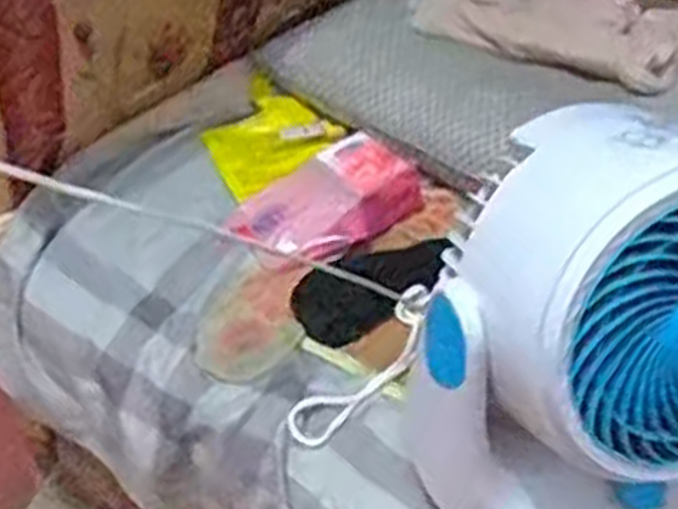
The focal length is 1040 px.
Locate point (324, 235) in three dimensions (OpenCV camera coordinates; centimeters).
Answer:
(-1.3, -1.5, 88.3)

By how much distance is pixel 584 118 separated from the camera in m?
0.600

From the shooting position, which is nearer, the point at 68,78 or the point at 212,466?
the point at 212,466

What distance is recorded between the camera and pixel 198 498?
786 mm

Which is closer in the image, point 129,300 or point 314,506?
point 314,506

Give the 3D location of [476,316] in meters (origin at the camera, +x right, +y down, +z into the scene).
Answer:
(0.077, 0.035, 0.586)

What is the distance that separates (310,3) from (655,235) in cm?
57.3

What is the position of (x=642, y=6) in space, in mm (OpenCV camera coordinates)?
(296, -241, 1051)

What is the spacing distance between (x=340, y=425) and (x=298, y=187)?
9.58 inches

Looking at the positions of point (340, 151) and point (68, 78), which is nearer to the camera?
point (68, 78)

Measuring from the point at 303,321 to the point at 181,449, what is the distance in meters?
0.145

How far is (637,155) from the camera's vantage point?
560 mm

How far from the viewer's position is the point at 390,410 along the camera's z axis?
0.764 metres

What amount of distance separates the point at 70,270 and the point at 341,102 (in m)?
0.333

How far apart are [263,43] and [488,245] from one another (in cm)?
49.6

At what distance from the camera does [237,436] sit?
0.742 meters

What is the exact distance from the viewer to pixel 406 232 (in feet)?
3.001

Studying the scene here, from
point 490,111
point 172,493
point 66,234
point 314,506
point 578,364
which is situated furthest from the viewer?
point 490,111

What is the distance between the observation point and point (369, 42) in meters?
1.040

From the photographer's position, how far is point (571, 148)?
23.25 inches

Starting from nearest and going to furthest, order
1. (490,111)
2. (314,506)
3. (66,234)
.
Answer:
1. (314,506)
2. (66,234)
3. (490,111)

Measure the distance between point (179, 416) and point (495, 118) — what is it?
0.425 metres

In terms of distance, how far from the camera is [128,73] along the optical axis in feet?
2.943
